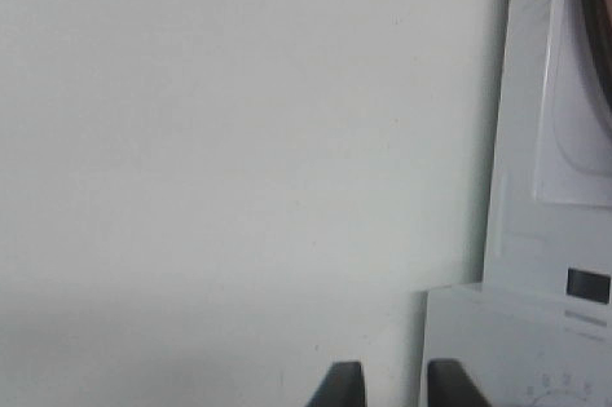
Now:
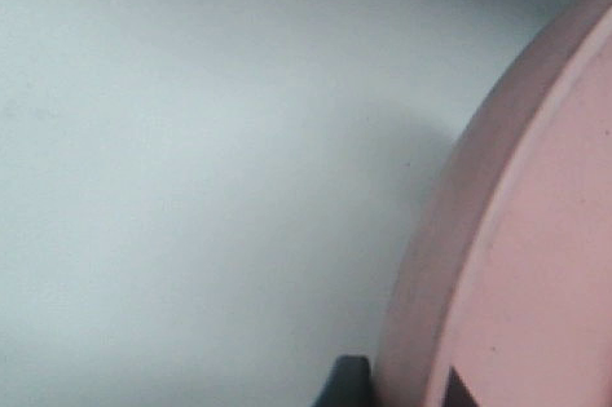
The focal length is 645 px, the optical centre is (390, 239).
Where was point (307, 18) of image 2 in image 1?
out of view
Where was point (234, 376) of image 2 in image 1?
[265, 113]
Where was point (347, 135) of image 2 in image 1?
out of view
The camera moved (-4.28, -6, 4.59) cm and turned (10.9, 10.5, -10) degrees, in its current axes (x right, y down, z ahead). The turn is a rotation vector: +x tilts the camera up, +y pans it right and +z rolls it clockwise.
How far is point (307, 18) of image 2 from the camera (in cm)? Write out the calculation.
In image 1: out of view, so can't triangulate
Estimated depth ≈ 22.4 cm
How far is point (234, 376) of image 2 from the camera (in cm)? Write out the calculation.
In image 1: (265, 113)
Lens distortion: small
Without the rotation = (265, 113) rotated by (-10.9, -10.5, 10) degrees = (155, 203)
Shift in y = 203 - 376 = -173 px
Pixels from centre = 203 - 239 = -36 px
Depth = (focal length · move down - pixels from centre · move ahead) / shift = (645 · (-6) - (-36) · 4.59) / (-173) = (-3870 - (-165.24)) / (-173) = -3704.76 / (-173) = 21.4 cm
